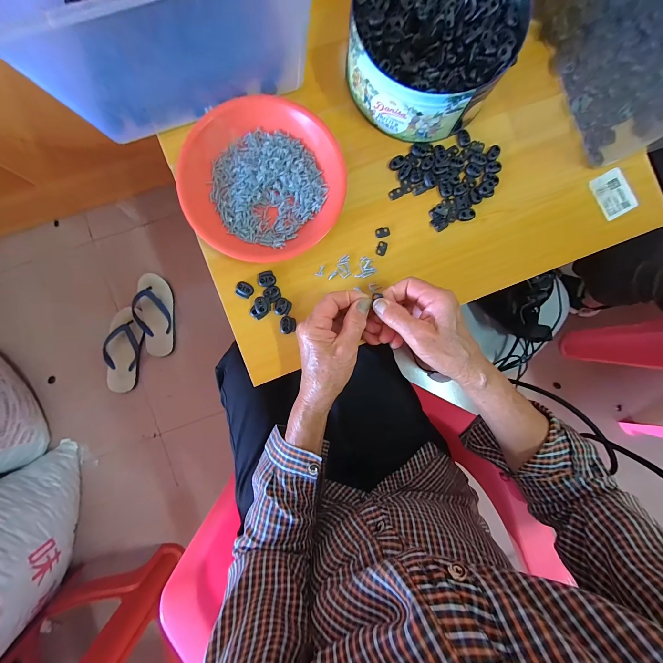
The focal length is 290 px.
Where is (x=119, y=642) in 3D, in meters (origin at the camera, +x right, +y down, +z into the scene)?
(-0.423, 0.621, 0.574)

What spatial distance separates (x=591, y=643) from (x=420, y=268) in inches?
13.41

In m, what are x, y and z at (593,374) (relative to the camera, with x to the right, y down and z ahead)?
(0.801, 0.130, 0.878)

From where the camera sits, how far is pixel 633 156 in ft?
1.242

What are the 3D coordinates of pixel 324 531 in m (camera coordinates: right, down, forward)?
(-0.010, 0.260, 0.374)

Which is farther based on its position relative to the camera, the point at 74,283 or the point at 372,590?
the point at 74,283

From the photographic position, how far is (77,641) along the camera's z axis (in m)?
0.825

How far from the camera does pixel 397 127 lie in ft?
1.166

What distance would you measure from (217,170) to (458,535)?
51.6cm

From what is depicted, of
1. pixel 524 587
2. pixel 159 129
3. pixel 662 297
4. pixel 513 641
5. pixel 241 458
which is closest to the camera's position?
pixel 513 641

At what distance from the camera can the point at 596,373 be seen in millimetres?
875

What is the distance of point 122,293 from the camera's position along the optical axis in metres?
0.842

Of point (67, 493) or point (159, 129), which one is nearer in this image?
point (159, 129)

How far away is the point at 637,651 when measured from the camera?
6.57 inches

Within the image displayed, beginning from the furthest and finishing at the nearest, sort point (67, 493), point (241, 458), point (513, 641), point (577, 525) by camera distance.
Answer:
point (67, 493)
point (241, 458)
point (577, 525)
point (513, 641)

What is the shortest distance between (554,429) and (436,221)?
0.898 ft

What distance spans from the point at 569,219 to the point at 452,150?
18.2 centimetres

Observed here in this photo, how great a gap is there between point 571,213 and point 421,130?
0.760 ft

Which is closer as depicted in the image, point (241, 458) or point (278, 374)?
point (278, 374)

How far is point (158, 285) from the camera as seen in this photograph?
2.687 feet

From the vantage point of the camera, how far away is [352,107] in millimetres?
370

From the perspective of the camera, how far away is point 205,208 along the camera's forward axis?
13.82 inches

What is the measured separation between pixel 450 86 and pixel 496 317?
0.402 metres
